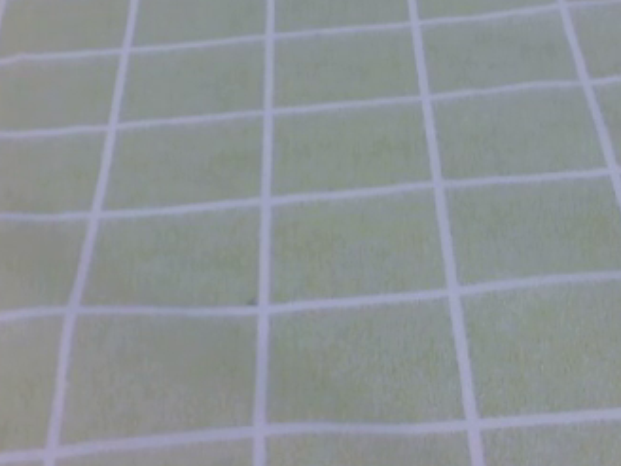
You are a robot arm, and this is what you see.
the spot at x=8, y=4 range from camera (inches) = 16
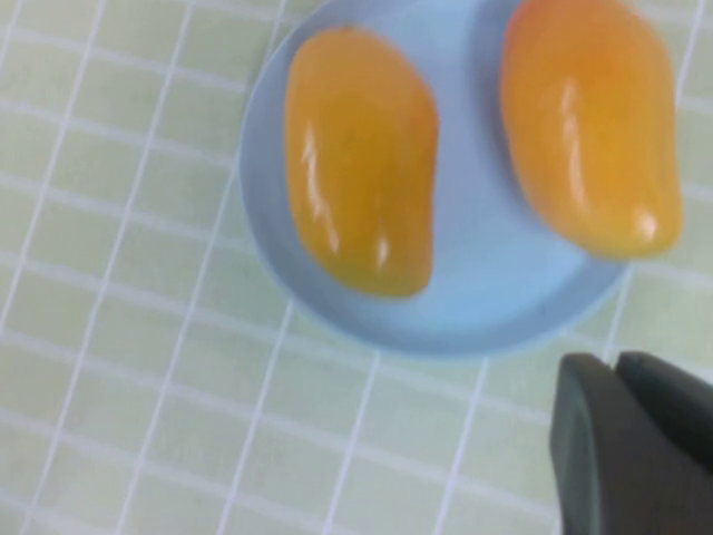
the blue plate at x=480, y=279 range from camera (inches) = 12
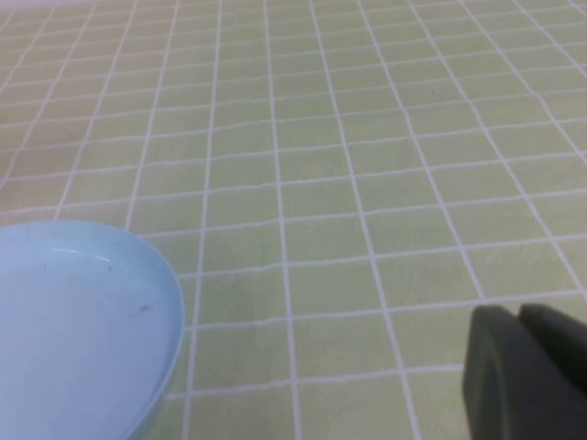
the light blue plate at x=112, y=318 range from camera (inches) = 12
